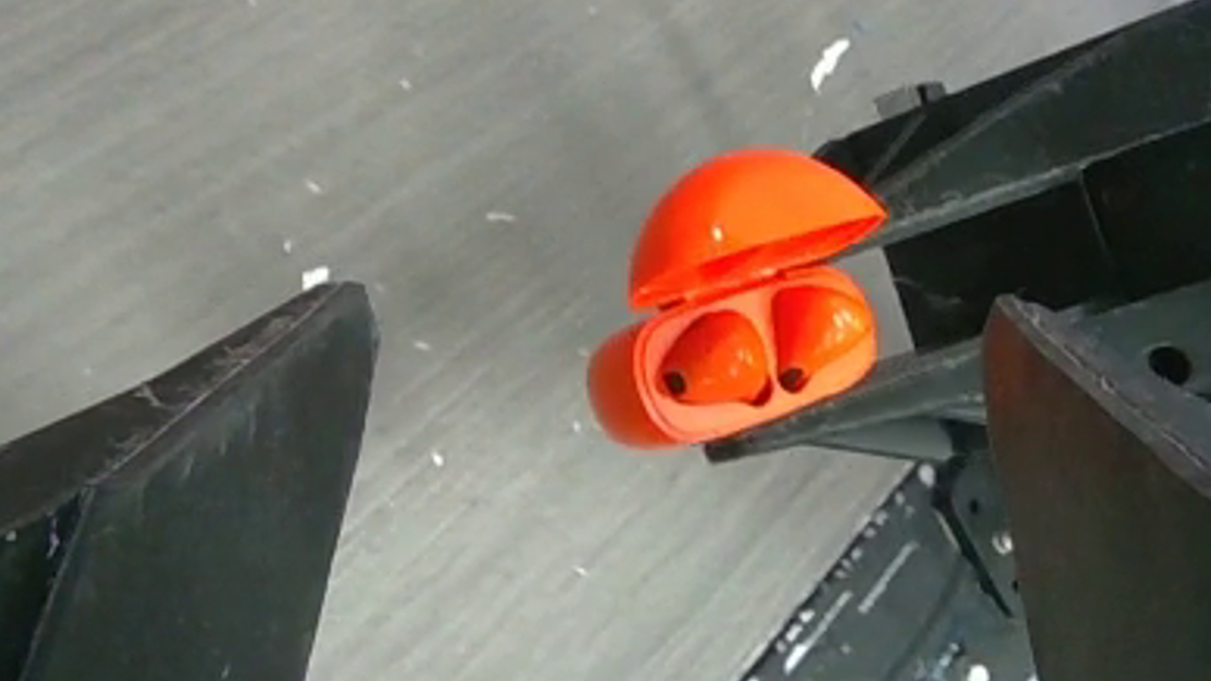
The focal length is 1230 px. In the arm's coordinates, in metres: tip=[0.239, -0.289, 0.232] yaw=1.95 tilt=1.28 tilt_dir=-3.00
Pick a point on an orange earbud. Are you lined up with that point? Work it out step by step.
Orange earbud: pixel (819, 323)
Where the gripper would land if lowered vertically: (154, 437)
Error right in the image ~ 0.043 m
Error up in the image ~ 0.007 m
Image right, in the arm's axes = (cos(yaw), sin(yaw)) = (cos(1.95), sin(1.95)) = (-0.370, 0.929)
Image up, in the arm's axes = (-sin(yaw), cos(yaw)) = (-0.929, -0.370)
Move = error right * image right + error up * image up = 0.043 * (-0.370, 0.929) + 0.007 * (-0.929, -0.370) = (-0.022, 0.037) m
Goal = tip + move = (0.239, -0.289) + (-0.022, 0.037) = (0.217, -0.252) m
Distance to move = sqrt((-0.022)**2 + 0.037**2) = 0.043 m
Lined up (within 0.02 m)? 0.043 >= 0.02, so no
